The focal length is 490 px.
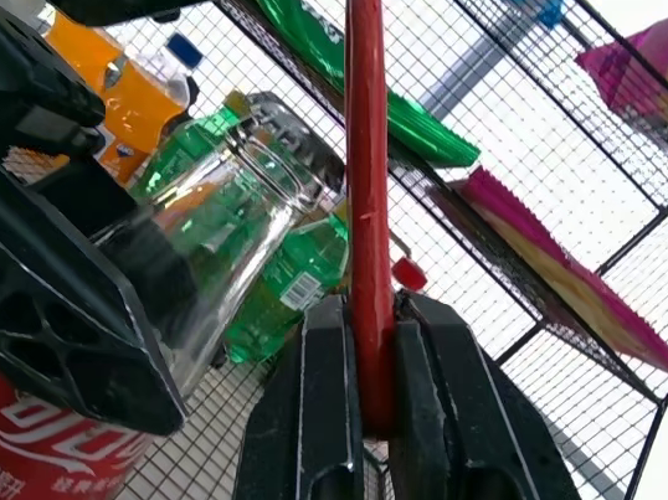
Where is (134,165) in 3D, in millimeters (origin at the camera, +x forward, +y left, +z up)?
(385, 158, 67)

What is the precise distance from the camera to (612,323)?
0.808 feet

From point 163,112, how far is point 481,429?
0.39 m

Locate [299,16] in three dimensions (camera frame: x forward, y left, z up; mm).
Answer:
(232, 16, 109)

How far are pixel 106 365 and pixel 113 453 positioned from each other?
0.102ft

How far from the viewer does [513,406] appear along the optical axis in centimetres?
6.5

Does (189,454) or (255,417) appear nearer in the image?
(255,417)

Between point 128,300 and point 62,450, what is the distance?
0.131ft

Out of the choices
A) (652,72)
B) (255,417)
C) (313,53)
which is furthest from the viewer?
(652,72)

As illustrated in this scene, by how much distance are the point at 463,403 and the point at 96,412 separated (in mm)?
71

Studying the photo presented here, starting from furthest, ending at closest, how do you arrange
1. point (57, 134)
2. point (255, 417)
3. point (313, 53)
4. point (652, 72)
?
1. point (652, 72)
2. point (313, 53)
3. point (57, 134)
4. point (255, 417)

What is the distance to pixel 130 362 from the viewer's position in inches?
3.51

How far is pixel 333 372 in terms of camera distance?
2.69 inches

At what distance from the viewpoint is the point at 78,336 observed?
0.285 feet

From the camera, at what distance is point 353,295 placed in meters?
0.08

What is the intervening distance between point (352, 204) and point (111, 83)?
0.37 meters

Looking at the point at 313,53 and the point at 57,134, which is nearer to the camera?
the point at 57,134

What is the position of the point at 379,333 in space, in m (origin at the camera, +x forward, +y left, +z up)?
(0.079, -0.007, -0.013)

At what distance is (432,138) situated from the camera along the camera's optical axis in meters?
0.24

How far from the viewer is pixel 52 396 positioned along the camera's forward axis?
3.61 inches

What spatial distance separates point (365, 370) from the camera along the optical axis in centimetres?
7.7

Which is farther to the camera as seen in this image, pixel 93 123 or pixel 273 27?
pixel 273 27

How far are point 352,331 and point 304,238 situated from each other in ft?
0.99
